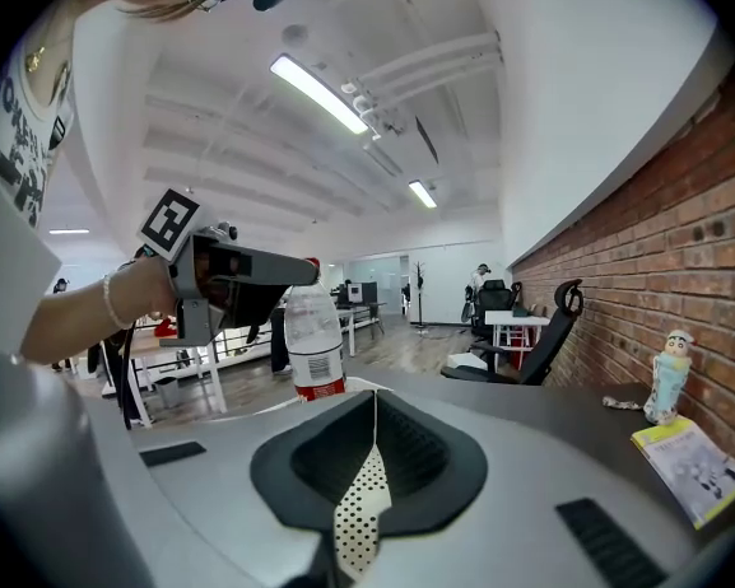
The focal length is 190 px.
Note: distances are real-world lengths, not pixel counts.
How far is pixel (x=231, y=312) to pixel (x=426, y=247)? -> Approximately 17.1 ft
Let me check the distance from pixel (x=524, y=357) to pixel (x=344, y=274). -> Approximately 15.9 ft
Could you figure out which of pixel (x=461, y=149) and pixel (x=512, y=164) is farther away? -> Pixel (x=461, y=149)
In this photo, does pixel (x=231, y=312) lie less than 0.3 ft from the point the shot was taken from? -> No
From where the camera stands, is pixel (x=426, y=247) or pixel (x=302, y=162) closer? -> Pixel (x=302, y=162)
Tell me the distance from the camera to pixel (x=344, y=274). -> Approximately 18.8 ft
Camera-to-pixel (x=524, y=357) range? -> Approximately 6.2 ft
